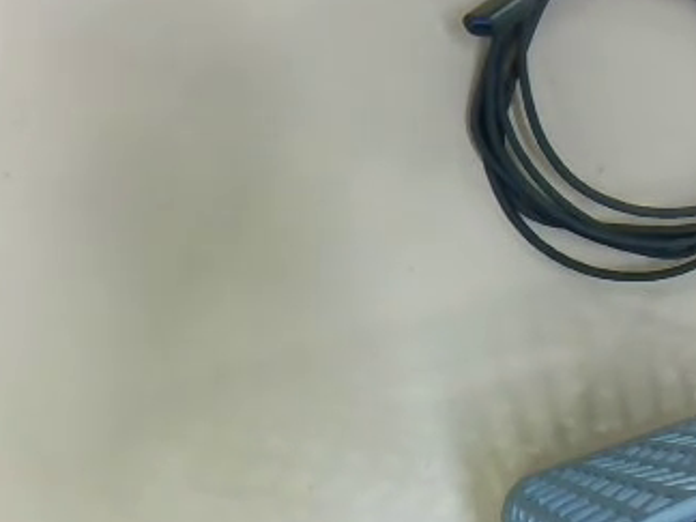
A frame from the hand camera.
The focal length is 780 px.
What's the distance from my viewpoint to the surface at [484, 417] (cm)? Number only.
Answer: 32.2
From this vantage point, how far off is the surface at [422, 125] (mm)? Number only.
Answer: 331
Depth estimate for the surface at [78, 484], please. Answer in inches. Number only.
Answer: 11.8
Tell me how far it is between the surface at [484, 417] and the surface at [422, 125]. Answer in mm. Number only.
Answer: 127
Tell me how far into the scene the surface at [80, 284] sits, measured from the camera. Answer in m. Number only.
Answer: 0.309
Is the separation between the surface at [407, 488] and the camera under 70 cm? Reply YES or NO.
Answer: YES
